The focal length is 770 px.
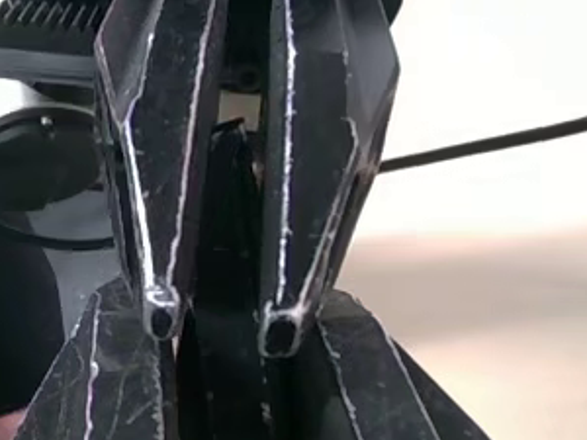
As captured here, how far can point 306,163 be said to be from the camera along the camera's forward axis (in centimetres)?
8.1

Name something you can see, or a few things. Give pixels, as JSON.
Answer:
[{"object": "dark strip", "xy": [229, 194]}]

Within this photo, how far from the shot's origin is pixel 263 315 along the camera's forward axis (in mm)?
73

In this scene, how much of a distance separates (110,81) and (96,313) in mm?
30

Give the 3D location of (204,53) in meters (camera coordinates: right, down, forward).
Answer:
(-0.011, -0.020, 0.092)

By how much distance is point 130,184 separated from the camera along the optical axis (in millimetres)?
80

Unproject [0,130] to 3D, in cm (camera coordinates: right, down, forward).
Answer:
(-11.1, -3.4, 27.8)

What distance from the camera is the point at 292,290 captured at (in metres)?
0.07

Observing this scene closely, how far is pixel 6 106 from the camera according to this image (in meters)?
0.28

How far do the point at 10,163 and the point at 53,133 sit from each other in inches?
0.83

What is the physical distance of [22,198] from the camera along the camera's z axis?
300mm

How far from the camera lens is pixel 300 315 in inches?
2.86

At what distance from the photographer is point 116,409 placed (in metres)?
0.06
